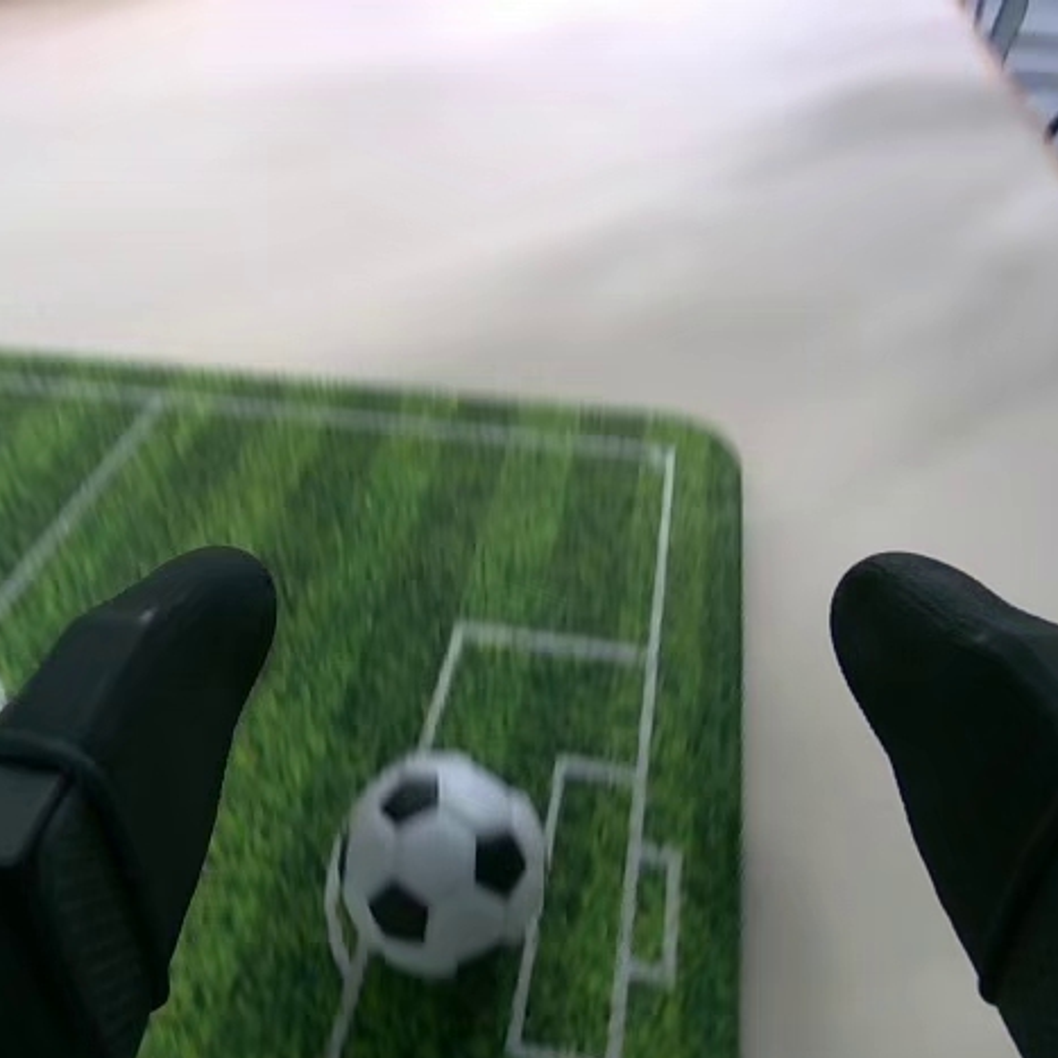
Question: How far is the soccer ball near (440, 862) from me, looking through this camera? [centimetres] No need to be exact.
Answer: 10

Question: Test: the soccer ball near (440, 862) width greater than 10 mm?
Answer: Yes.

